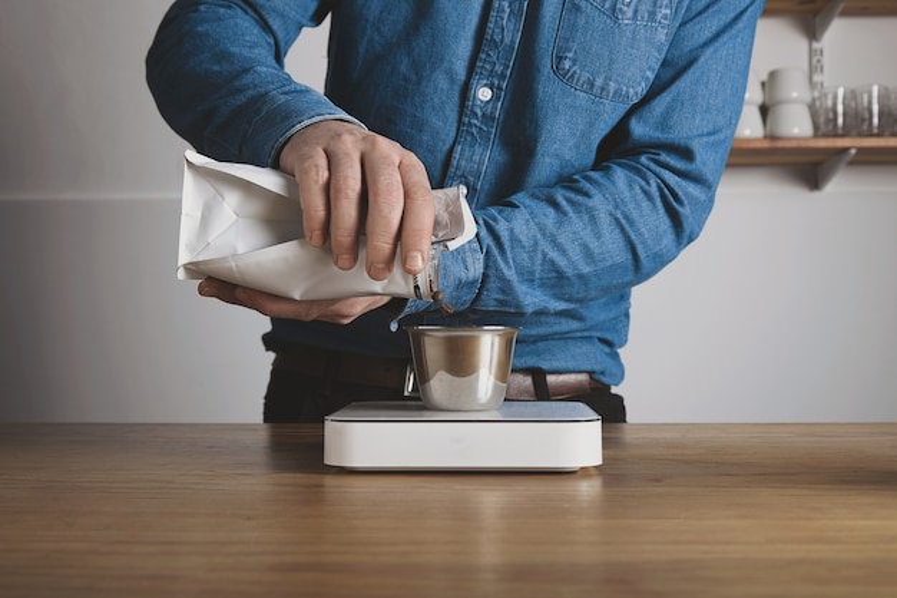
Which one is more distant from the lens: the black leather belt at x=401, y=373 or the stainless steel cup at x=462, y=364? black leather belt
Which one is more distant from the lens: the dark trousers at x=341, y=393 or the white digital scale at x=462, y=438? dark trousers
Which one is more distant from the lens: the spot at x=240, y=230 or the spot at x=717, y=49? spot at x=717, y=49
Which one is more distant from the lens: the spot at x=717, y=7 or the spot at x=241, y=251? spot at x=717, y=7
